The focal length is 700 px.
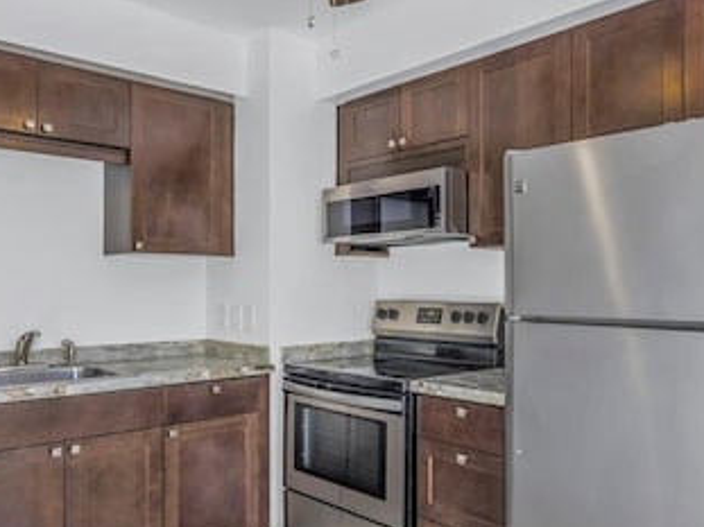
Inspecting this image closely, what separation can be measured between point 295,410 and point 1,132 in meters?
1.67

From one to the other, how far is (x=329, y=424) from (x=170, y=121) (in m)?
1.59

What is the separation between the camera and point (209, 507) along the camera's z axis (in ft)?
9.98

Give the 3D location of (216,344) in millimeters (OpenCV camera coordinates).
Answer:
(-708, 437, 3667)

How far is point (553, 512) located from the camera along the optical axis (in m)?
1.97

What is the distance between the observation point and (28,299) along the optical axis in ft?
10.4

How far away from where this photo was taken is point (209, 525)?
3038 mm

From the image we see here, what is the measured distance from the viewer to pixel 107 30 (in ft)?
10.2

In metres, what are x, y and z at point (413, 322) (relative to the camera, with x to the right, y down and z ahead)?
(0.31, 0.31, 3.52)

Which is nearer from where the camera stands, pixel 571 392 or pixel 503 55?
pixel 571 392

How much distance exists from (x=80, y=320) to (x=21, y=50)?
1.18 metres

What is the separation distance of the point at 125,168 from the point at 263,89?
751mm

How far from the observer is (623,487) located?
1.80m

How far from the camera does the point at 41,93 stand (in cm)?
297

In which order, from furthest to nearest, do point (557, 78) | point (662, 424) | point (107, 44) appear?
point (107, 44) → point (557, 78) → point (662, 424)

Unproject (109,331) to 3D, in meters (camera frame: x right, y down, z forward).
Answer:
(-1.17, 0.34, 3.42)

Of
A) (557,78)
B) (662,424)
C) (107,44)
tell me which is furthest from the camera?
(107,44)

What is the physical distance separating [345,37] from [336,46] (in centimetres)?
7

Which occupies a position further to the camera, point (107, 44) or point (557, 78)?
point (107, 44)

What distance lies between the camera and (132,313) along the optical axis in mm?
3503

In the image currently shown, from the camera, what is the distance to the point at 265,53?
136 inches

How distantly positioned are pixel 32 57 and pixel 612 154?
2.31m

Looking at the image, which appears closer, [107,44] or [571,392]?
[571,392]
